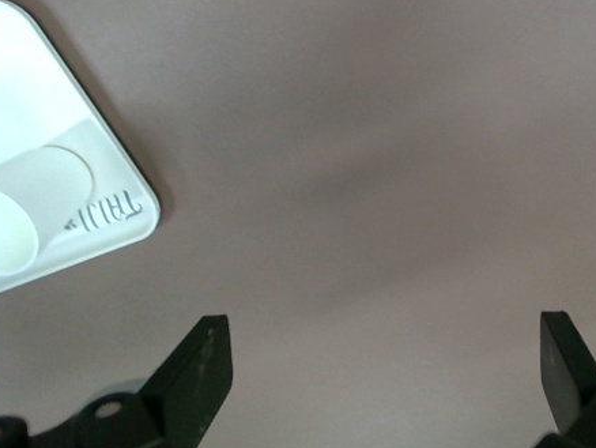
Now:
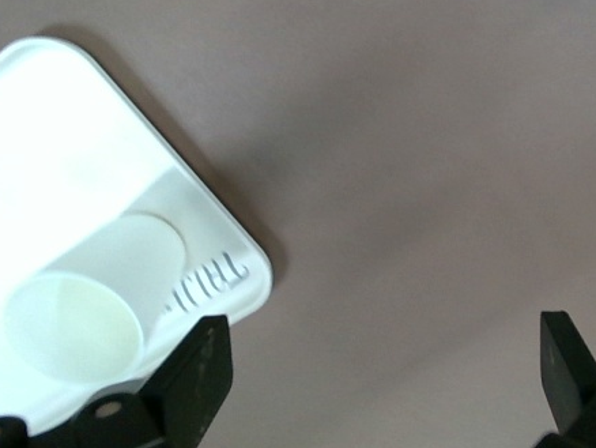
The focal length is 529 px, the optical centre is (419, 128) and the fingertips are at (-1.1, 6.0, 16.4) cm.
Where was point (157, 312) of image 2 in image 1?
[60, 227]
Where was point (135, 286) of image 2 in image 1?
[42, 205]
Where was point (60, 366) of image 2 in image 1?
out of view
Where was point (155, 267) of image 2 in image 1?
[63, 193]
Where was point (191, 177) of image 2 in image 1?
[103, 128]
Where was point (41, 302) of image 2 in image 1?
out of view
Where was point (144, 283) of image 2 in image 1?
[51, 204]
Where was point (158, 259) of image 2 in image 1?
[67, 187]
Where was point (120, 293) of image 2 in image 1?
[26, 208]
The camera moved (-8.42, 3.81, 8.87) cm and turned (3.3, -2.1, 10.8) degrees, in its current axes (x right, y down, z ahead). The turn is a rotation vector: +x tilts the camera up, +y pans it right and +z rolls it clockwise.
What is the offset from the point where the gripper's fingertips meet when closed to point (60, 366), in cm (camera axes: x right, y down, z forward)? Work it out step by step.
Match in image 1: out of view, so can't triangulate
Depth ≈ 29.5 cm
Right of the camera ≈ -20.3 cm
Down from the camera ≈ 13.5 cm
From the fingertips = (right, down, depth) − fingertips = (-20.3, 13.5, 29.5) − (-1.1, 6.0, 16.4) = (-19.2, 7.5, 13.1) cm
Between the fingers? no
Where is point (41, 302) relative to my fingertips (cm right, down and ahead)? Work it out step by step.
Match in image 1: out of view, so can't triangulate
Depth ≈ 29.1 cm
Right of the camera ≈ -21.1 cm
Down from the camera ≈ 9.7 cm
From the fingertips = (right, down, depth) − fingertips = (-21.1, 9.7, 29.1) − (-1.1, 6.0, 16.4) = (-20.0, 3.7, 12.7) cm
Between the fingers? no
